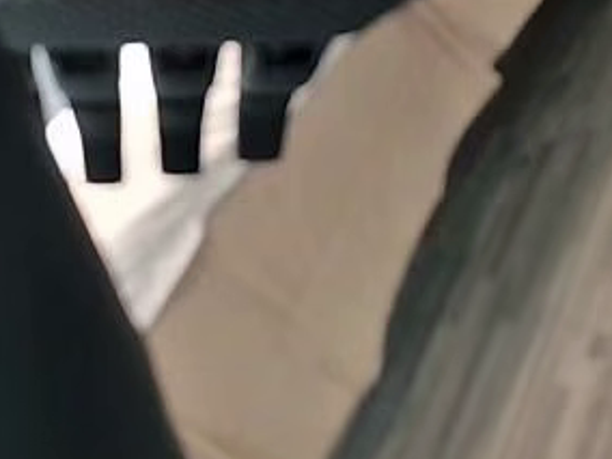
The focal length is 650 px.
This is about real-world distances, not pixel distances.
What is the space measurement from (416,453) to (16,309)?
0.950m

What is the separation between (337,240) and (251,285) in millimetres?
140

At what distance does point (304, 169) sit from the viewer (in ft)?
2.752

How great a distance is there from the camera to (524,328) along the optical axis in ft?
3.594

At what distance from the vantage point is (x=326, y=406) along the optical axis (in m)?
0.827

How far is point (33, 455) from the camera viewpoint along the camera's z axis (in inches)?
2.27

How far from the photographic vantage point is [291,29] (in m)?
0.077

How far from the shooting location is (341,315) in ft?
2.792

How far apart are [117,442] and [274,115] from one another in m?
0.086

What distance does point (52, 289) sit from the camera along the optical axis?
57 mm

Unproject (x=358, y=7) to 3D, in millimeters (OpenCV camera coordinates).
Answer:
(6, -24, 72)

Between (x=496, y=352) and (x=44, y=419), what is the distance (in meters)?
1.078

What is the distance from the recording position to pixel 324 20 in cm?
7.4

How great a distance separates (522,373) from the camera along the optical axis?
104.2 centimetres

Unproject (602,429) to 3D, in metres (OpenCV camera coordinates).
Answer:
(0.355, 0.244, 0.905)

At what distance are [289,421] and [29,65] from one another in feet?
2.410

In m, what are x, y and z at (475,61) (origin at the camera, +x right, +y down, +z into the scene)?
(0.242, -0.249, 1.007)

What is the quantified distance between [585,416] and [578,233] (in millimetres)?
330
